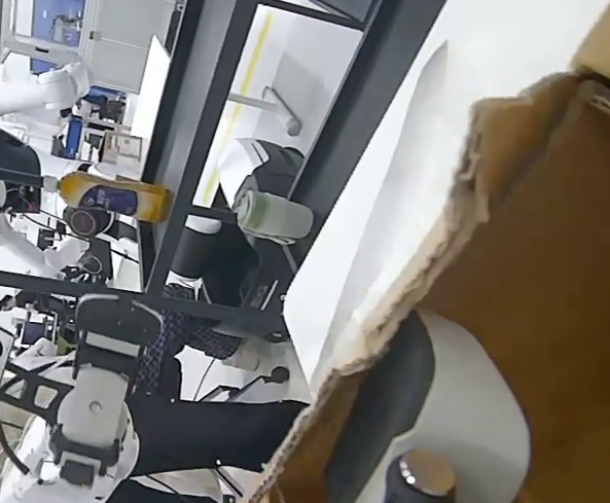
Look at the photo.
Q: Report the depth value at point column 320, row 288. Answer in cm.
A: Around 58.6 cm
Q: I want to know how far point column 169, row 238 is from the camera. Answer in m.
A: Around 0.698 m
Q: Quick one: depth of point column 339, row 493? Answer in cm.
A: Around 8.9 cm
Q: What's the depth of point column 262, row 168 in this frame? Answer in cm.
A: Around 129.5 cm
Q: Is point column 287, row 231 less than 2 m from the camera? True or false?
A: True
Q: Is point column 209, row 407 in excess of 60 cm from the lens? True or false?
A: True
